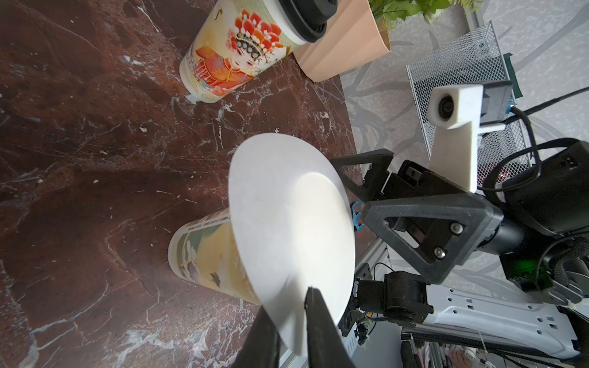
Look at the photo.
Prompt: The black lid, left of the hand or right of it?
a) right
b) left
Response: a

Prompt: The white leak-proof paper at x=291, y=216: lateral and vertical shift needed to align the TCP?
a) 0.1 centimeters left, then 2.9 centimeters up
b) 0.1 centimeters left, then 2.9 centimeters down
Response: a

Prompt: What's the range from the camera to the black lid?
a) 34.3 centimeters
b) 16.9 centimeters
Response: b

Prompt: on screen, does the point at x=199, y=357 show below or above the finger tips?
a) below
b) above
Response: a

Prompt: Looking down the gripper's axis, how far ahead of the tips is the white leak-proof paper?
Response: 2.1 centimeters

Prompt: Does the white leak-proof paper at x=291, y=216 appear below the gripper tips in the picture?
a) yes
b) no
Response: b

